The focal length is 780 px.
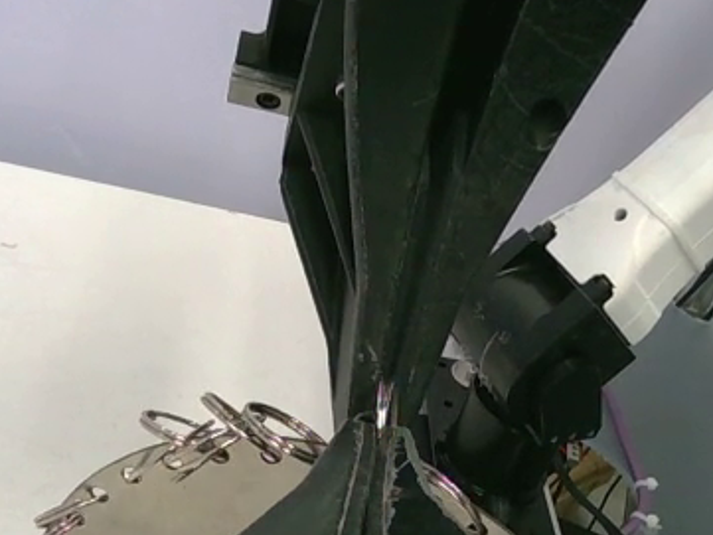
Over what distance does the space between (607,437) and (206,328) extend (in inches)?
11.17

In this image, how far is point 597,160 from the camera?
681mm

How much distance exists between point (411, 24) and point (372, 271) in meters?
0.04

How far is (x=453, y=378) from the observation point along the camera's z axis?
48.5 cm

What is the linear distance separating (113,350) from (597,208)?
291 millimetres

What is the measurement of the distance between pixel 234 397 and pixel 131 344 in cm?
7.3

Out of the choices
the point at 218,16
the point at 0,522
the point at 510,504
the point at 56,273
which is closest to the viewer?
the point at 0,522

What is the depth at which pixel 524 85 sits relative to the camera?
0.14 m

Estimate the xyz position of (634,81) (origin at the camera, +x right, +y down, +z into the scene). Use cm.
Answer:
(22.9, -15.2, 64.3)

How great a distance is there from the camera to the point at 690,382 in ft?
2.00

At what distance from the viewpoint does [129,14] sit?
2.006 ft

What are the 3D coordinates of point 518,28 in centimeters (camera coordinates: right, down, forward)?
(2.8, -4.1, 13.6)

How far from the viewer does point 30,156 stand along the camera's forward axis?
0.67m

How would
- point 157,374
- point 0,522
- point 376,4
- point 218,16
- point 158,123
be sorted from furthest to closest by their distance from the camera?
point 158,123 → point 218,16 → point 157,374 → point 0,522 → point 376,4

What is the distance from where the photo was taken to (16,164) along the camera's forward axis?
2.210 ft

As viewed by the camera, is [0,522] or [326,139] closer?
[326,139]

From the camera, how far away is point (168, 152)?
67.1 cm

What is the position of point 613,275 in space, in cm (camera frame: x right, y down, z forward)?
(12.1, 0.4, 36.1)

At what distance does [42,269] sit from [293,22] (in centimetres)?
39.0

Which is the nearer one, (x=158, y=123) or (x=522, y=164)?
(x=522, y=164)

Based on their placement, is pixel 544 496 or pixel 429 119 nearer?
pixel 429 119

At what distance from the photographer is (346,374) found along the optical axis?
164 mm

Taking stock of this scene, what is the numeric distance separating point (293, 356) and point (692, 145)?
10.78 inches
